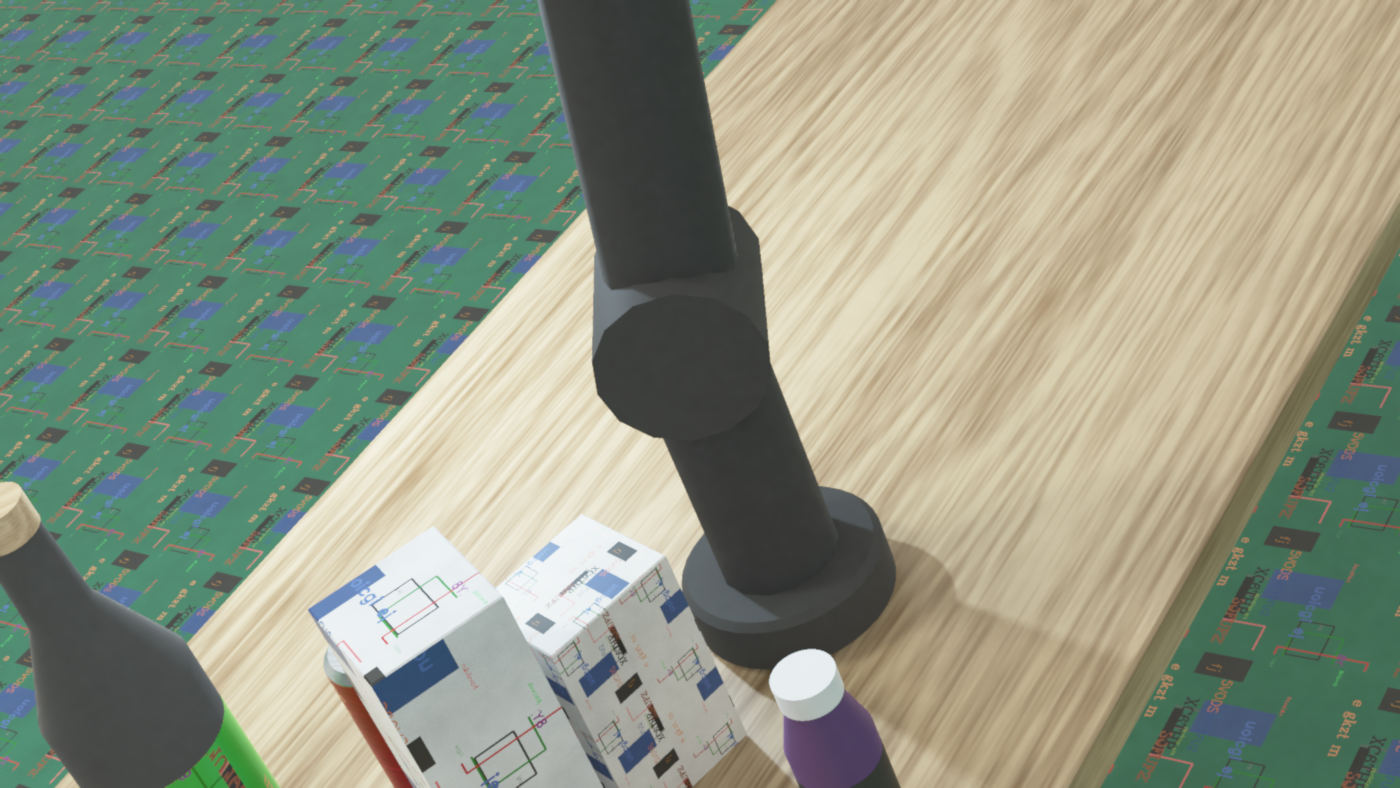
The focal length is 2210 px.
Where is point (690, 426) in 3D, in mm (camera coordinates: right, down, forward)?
(-5, 16, 1069)

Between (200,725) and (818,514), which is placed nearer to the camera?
(200,725)

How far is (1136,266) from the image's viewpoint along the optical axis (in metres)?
1.331

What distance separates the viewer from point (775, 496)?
1119 millimetres

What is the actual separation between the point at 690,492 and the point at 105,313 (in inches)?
83.96

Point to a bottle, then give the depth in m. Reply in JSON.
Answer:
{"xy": [827, 727], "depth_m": 0.958}

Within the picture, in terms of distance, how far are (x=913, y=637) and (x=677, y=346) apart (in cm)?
21.9

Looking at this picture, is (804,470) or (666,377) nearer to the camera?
(666,377)

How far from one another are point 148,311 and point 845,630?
6.873ft

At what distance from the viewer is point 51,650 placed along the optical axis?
97.9cm

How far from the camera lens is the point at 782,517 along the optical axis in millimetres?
1127

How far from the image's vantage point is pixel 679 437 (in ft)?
3.519

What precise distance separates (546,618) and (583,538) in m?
0.055

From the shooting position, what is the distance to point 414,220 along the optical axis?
3.006m

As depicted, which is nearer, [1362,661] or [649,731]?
[649,731]

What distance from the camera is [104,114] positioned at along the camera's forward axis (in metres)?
3.637

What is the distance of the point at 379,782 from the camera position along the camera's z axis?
119.3 centimetres

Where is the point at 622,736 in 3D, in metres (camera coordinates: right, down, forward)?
(-0.038, 0.166, 1.070)
